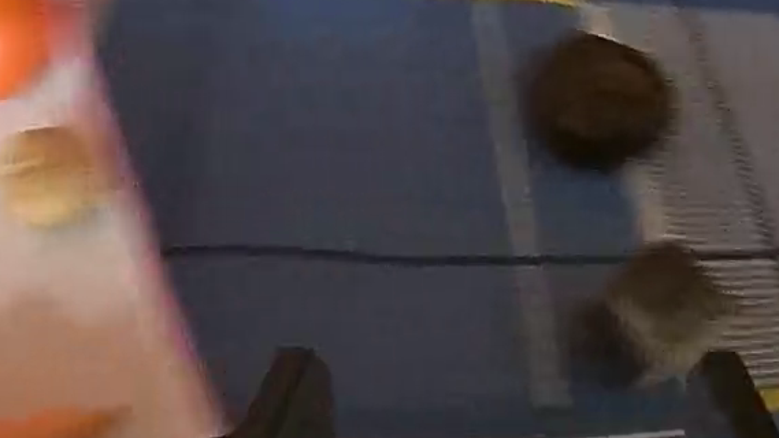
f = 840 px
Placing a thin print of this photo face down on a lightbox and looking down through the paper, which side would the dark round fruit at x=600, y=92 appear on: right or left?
left
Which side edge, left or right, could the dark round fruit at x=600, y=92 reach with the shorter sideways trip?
right
